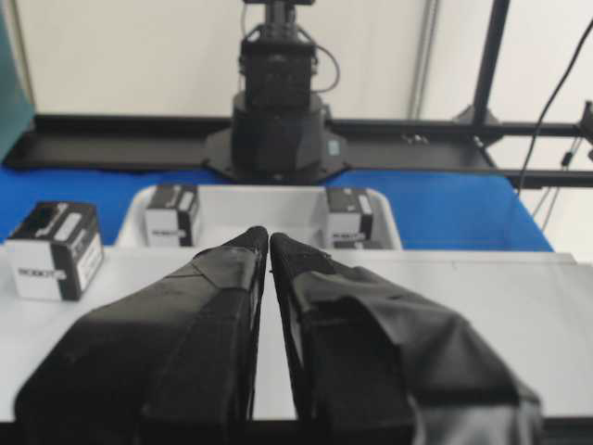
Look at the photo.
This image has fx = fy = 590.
<question>Please verify whether the lens is less than 70 cm from the spot at pixel (x=72, y=39). (Y/N)</question>
<answer>N</answer>
<question>Give me the range from the camera to the spot at pixel (x=345, y=171). [centimetres] Number only.</question>
<answer>86.5</answer>
<question>dist the spot at pixel (x=125, y=55) to the spot at pixel (x=72, y=39)? [centimetres] Number only.</question>
<answer>14.9</answer>
<question>Does the spot at pixel (x=386, y=130) or the spot at pixel (x=125, y=55) sit farther from the camera?</question>
<answer>spot at pixel (x=125, y=55)</answer>
<question>Ranking the spot at pixel (x=475, y=126) and the spot at pixel (x=543, y=290) by distance from the camera, which comes out farther?</question>
<answer>spot at pixel (x=475, y=126)</answer>
